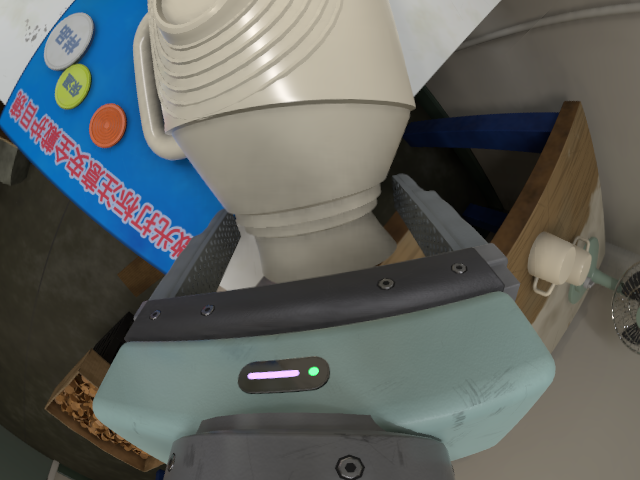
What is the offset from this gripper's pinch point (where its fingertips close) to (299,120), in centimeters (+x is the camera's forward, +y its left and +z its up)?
(-9.9, 0.2, 1.7)

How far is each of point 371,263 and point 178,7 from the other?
145mm

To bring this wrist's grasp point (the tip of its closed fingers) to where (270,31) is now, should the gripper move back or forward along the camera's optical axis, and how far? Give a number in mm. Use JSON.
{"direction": "back", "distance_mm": 114}

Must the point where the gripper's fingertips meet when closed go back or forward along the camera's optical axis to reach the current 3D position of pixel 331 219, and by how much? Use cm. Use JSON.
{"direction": "back", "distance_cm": 6.2}

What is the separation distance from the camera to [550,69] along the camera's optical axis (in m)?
0.420

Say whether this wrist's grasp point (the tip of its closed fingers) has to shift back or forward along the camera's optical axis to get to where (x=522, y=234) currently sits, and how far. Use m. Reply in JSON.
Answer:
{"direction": "forward", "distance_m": 0.194}

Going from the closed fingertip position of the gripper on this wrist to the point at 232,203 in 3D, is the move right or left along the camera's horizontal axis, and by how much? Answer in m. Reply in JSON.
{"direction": "left", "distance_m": 0.035}

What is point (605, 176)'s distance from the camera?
494 millimetres

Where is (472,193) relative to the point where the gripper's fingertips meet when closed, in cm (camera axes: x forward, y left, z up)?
(104.2, -77.5, 21.2)

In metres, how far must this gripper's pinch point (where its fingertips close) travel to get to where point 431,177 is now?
1.098

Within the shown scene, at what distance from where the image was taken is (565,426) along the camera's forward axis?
1.531ft

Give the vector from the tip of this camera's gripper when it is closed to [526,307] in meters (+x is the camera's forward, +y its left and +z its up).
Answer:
(0.270, -0.442, -0.166)

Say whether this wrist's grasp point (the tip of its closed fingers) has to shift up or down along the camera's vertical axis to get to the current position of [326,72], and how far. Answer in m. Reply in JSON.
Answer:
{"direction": "up", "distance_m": 0.032}

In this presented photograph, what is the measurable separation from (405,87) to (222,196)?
9.5 cm

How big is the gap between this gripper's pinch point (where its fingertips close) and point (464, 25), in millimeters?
284

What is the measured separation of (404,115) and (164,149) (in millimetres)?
152

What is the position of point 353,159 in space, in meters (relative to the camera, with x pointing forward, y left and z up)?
(0.103, -0.013, 0.031)

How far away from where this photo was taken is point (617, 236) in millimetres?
581

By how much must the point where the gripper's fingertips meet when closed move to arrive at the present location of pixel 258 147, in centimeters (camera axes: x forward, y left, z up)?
(-9.3, 1.7, 1.0)

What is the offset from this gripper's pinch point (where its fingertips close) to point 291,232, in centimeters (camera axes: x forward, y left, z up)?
(-6.1, 0.8, -1.9)
